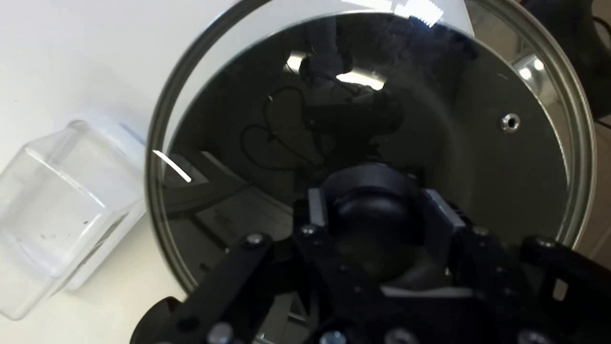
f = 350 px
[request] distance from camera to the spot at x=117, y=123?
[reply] 31.4 cm
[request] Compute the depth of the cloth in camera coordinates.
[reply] I don't see the cloth anywhere in the frame.
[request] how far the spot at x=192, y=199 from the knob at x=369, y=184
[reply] 11.5 cm
